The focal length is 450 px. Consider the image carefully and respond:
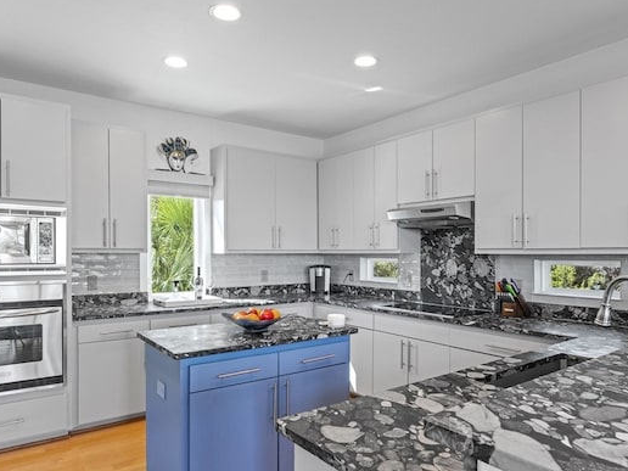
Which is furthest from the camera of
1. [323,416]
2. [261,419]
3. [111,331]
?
[111,331]

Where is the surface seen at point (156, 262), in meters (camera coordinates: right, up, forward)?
(-1.50, -0.26, 4.31)

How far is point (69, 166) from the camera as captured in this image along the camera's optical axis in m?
3.35

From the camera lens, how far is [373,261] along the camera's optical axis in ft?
15.9

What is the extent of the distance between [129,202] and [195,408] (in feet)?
7.31

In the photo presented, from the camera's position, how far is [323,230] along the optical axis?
4.89 m

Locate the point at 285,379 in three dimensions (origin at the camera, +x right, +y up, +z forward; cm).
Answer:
(-15, -78, 241)

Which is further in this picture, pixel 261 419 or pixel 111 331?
pixel 111 331

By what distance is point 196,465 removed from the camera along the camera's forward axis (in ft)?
6.96

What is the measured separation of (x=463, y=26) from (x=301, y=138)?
276 centimetres

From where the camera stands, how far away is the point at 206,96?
3915 mm

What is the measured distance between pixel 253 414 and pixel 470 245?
7.88ft

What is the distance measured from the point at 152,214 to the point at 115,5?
216 cm

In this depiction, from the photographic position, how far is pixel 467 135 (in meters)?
3.48

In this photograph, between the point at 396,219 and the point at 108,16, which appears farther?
the point at 396,219

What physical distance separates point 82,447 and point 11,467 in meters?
0.42

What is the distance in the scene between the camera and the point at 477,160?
3408 mm

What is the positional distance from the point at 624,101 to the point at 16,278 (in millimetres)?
3996

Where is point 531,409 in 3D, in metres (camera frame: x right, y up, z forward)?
(0.38, -0.30, 0.77)

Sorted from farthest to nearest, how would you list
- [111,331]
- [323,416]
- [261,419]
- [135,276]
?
[135,276], [111,331], [261,419], [323,416]

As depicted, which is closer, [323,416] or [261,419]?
[323,416]

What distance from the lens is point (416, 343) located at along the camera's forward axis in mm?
3446

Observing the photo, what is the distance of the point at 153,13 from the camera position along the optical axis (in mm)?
2548
